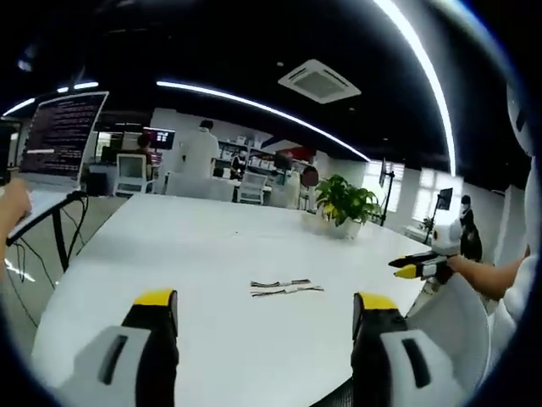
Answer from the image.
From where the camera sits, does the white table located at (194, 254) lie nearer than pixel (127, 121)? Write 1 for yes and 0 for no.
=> 1
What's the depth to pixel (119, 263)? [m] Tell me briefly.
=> Pixel (119, 263) sits about 0.283 m away.
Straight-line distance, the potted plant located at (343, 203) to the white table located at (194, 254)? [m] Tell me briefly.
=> Roughly 0.733 m.
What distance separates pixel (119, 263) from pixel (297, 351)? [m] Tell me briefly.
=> About 0.395 m apart.
